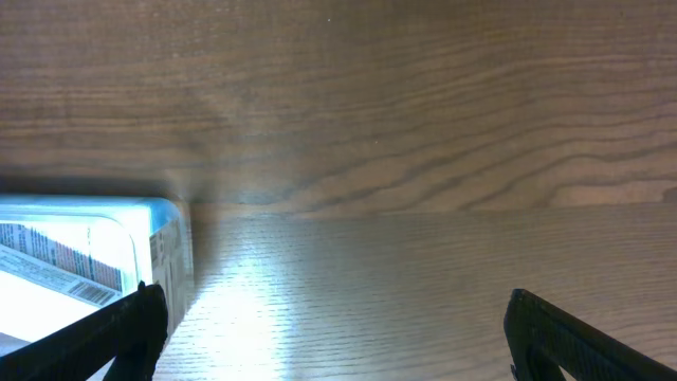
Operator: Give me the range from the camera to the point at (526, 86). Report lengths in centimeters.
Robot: Around 27.6 cm.
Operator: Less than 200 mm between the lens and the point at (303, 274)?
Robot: no
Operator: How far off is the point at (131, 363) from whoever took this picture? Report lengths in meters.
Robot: 0.083 m.
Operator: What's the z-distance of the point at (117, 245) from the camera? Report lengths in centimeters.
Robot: 24.8 cm from the camera.
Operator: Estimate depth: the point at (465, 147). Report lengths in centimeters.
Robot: Depth: 28.3 cm.
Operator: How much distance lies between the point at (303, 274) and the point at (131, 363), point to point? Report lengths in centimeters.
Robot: They're about 21.7 cm apart.
